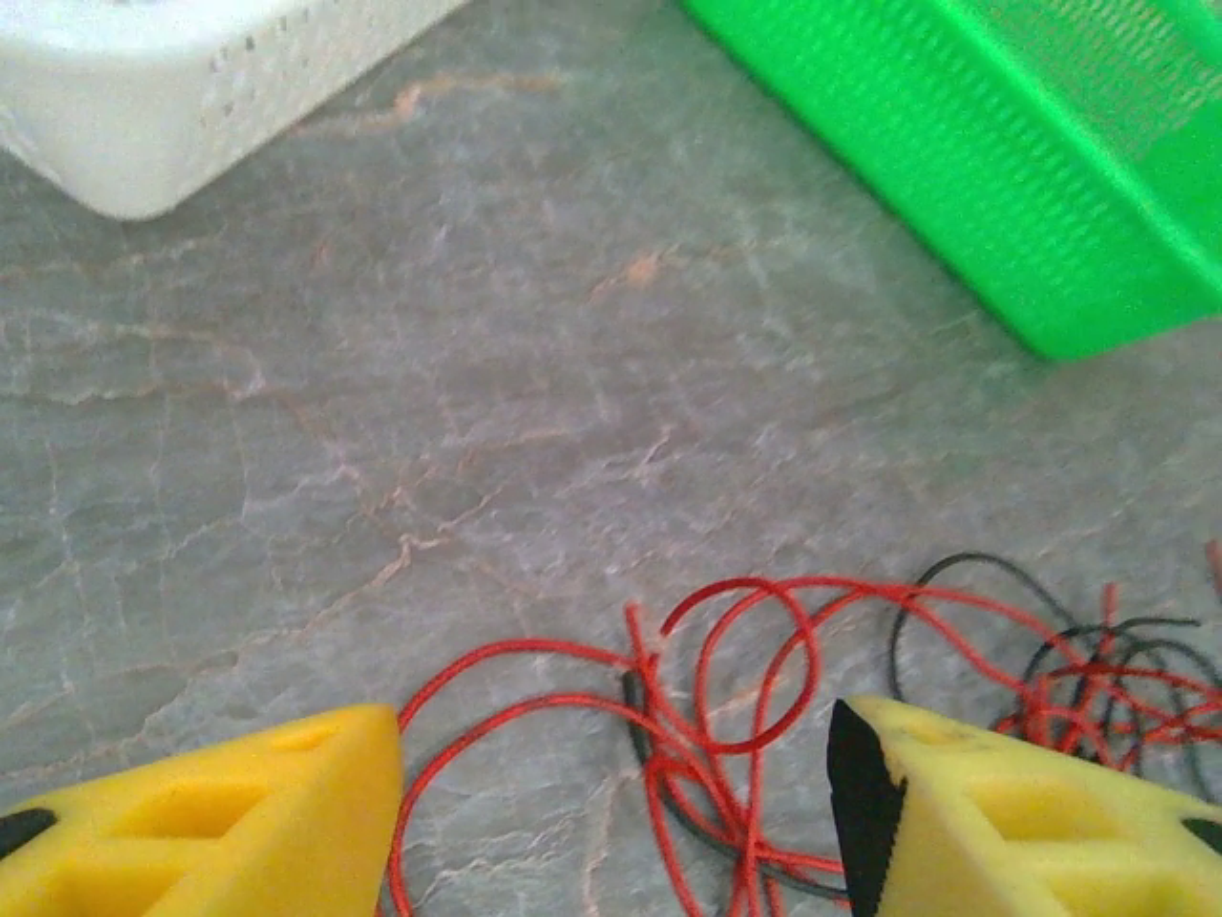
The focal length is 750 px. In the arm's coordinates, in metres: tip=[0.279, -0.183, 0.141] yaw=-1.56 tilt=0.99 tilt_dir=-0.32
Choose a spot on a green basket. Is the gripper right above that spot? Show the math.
Green basket: pixel (1041, 134)
Spot straight below the gripper: (402, 789)
Error right in the picture ≈ 0.213 m
Error up in the picture ≈ 0.247 m
Picture right, in the arm's axes = (cos(yaw), sin(yaw)) = (cos(-1.56), sin(-1.56)) = (0.011, -1.000)
Picture up, in the arm's axes = (-sin(yaw), cos(yaw)) = (1.000, 0.011)
Move = error right × picture right + error up × picture up = 0.213 × (0.011, -1.000) + 0.247 × (1.000, 0.011) = (0.249, -0.210) m
Target = tip + move = (0.279, -0.183) + (0.249, -0.210) = (0.528, -0.393) m
Length of the move = √(0.249² + (-0.210)²) = 0.326 m
Lined up (within 0.02 m)? 0.326 ≥ 0.02, so no
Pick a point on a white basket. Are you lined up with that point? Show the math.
White basket: pixel (128, 104)
Spot straight below the gripper: (402, 789)
Error right in the picture ≈ -0.091 m
Error up in the picture ≈ 0.136 m
Picture right, in the arm's axes = (cos(yaw), sin(yaw)) = (cos(-1.56), sin(-1.56)) = (0.011, -1.000)
Picture up, in the arm's axes = (-sin(yaw), cos(yaw)) = (1.000, 0.011)
Move = error right × picture right + error up × picture up = -0.091 × (0.011, -1.000) + 0.136 × (1.000, 0.011) = (0.135, 0.092) m
Target = tip + move = (0.279, -0.183) + (0.135, 0.092) = (0.414, -0.091) m
Length of the move = √(0.135² + 0.092²) = 0.163 m
Lined up (within 0.02 m)? 0.163 ≥ 0.02, so no
